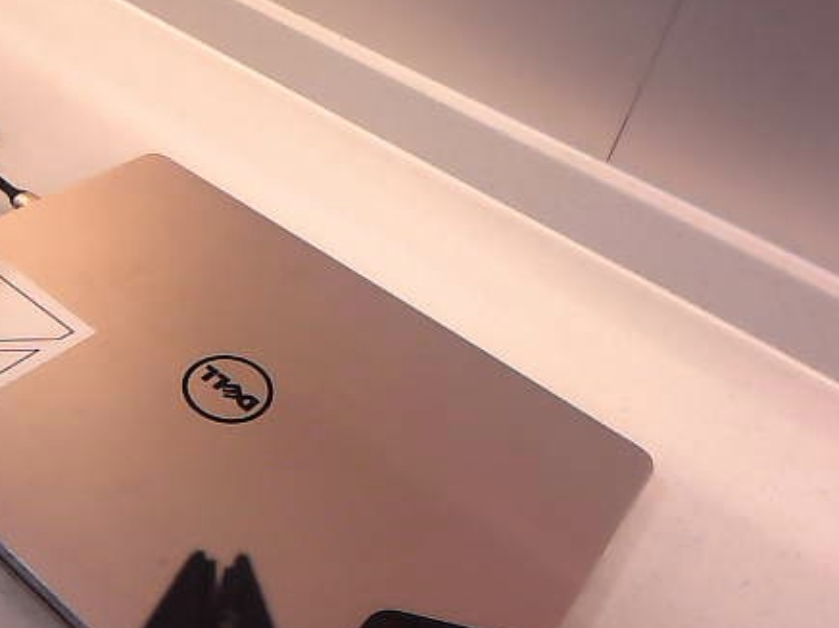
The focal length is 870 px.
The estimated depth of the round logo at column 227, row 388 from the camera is 38 cm.
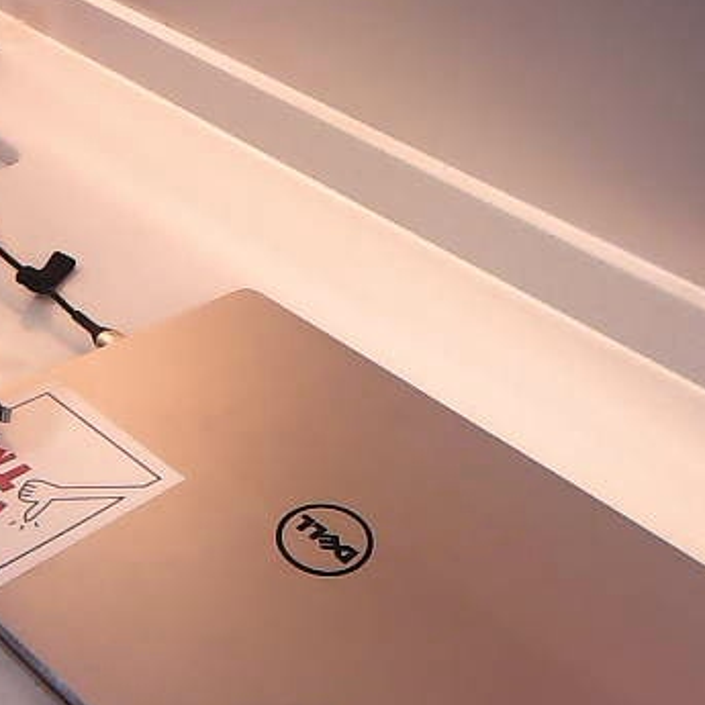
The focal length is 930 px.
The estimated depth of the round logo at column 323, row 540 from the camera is 38 cm.
